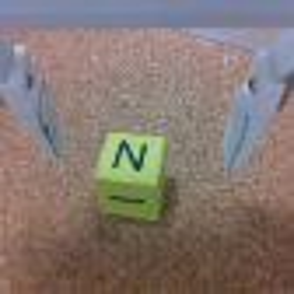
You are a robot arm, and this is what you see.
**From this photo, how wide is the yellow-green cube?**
35 mm.

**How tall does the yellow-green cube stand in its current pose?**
34 mm.

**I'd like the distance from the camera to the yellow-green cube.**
196 mm.

